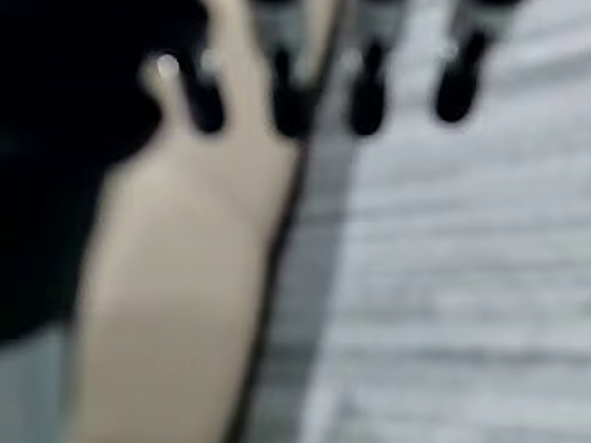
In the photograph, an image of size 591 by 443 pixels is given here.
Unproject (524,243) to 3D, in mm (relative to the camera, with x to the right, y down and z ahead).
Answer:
(166, 16, 406)

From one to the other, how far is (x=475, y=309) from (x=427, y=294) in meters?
0.04

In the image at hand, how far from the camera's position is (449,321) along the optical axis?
1.344ft

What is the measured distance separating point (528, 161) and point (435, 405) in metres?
0.20

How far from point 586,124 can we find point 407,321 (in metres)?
0.20

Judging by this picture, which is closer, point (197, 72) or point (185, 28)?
point (185, 28)

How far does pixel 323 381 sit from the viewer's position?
1.461ft

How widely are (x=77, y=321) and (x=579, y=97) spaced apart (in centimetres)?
44.9

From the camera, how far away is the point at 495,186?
0.45 metres

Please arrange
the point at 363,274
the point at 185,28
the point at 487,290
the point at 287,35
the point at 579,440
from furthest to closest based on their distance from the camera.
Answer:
the point at 363,274 → the point at 487,290 → the point at 579,440 → the point at 287,35 → the point at 185,28

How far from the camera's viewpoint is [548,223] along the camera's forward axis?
1.325 feet

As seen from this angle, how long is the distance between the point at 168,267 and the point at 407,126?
273mm

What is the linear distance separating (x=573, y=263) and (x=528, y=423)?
0.11 meters

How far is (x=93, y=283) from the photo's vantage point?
0.33 meters

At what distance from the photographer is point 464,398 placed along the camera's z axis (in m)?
0.38

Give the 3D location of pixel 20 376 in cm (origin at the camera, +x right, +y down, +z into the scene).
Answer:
(-3.8, 2.2, 8.4)

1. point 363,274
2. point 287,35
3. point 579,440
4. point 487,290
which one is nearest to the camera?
point 287,35

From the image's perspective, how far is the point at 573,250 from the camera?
38.4 cm

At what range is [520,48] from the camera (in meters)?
0.51

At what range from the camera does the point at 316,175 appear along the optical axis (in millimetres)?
571

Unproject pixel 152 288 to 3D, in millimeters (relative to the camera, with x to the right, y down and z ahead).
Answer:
(-87, 41, 359)

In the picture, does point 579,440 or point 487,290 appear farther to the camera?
point 487,290
